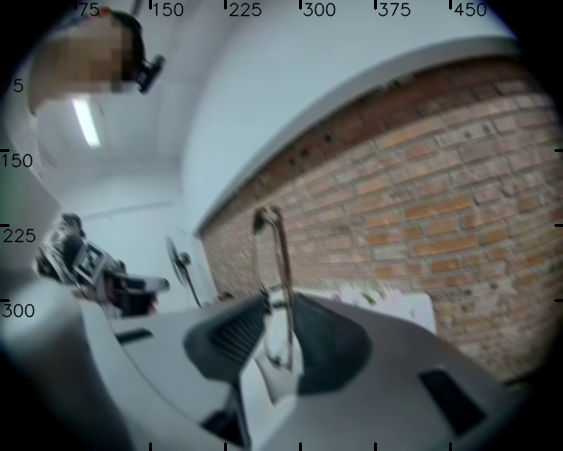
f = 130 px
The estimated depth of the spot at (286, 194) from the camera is 63.8 cm.
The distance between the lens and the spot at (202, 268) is 228.4 cm.
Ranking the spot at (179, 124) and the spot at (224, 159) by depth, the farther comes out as the spot at (179, 124).
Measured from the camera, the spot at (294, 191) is 60.1 cm away.
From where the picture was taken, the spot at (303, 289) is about 66.0 cm away.
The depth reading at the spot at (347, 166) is 41.7 cm.
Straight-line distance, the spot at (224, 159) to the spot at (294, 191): 50.8 cm.
